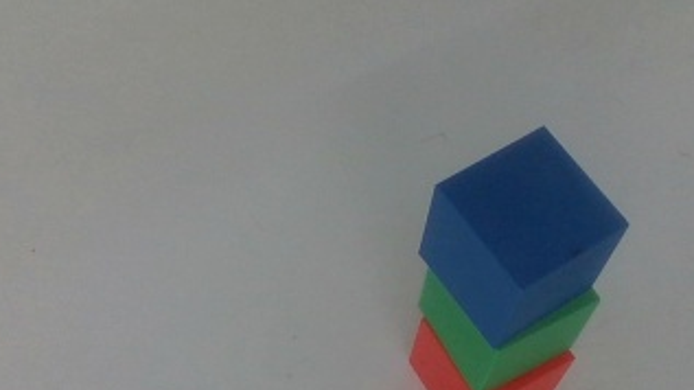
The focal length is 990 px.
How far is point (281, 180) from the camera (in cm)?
53.8
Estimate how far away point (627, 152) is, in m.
0.566
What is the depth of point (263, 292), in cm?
50.2
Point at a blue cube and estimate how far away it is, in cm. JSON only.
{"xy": [524, 224], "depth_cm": 34.2}
